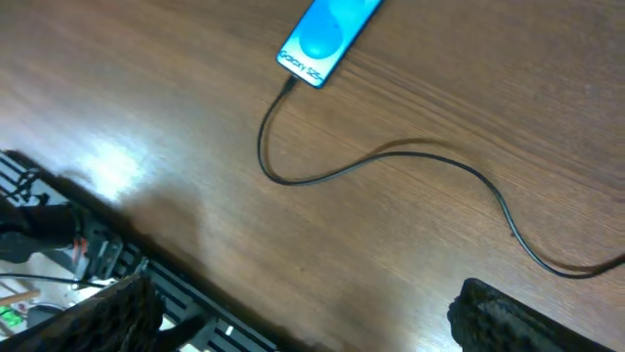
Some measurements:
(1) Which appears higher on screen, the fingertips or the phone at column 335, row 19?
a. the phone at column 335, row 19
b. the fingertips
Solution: a.
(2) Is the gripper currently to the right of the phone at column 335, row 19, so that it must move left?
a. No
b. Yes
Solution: a.
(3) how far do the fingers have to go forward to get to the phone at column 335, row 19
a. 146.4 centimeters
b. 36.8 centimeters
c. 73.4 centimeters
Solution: b.
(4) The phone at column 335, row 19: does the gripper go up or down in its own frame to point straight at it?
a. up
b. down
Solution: a.
